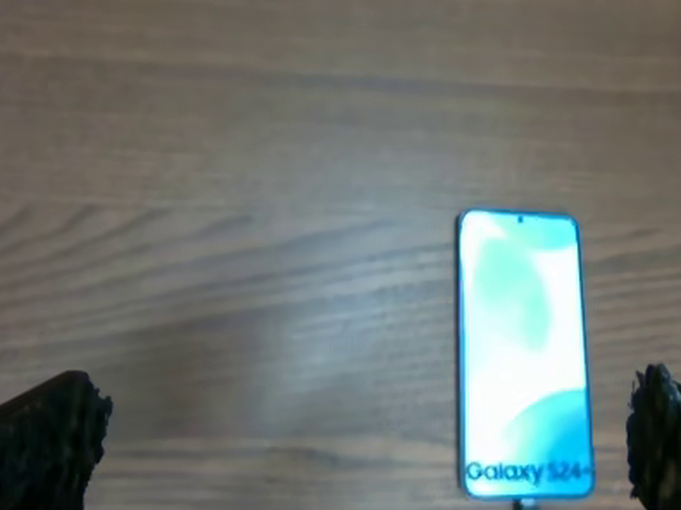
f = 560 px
Question: From the fingertips, how would one move along the gripper's axes to arrive at the phone at (x=528, y=445), in cm?
Answer: 8.4 cm to the right / 17.8 cm down / 14.5 cm forward

